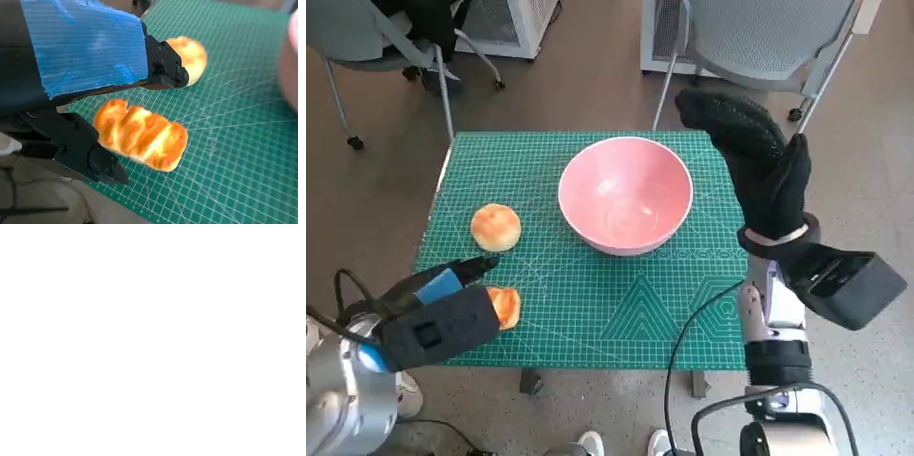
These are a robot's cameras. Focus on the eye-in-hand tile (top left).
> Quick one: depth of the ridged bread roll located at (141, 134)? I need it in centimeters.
Around 19.5 centimeters.
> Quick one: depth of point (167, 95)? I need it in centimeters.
Around 27.2 centimeters.
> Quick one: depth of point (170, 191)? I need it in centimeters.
Around 20.4 centimeters.
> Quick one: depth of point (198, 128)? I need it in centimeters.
Around 24.2 centimeters.
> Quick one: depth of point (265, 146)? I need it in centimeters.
Around 22.3 centimeters.
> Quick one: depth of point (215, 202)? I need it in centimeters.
Around 19.5 centimeters.
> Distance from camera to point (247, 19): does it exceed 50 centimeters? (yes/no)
no
